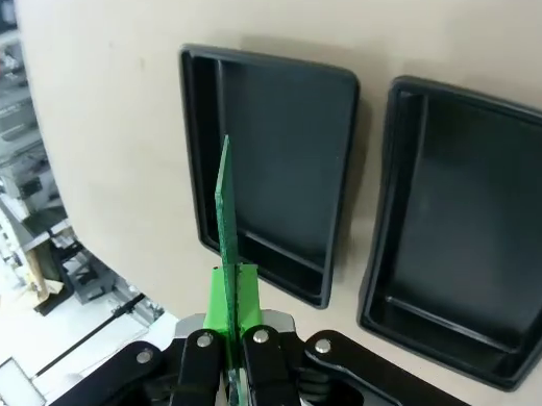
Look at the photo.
Find the distance between the point at (321, 124) and the camera. (Unit: cm)
=> 24.6
Find the distance between the point at (94, 179) and the camera. (Unit: cm)
=> 52.2
Find the distance between the point at (370, 129) and the camera. (Unit: cm)
=> 22.7
Find the distance between the point at (452, 144) and the camera. (Unit: cm)
=> 19.8
Find the distance between the point at (77, 221) and the camera. (Unit: cm)
=> 67.0
Find the distance between the point at (522, 307) and the camera. (Unit: cm)
=> 20.9
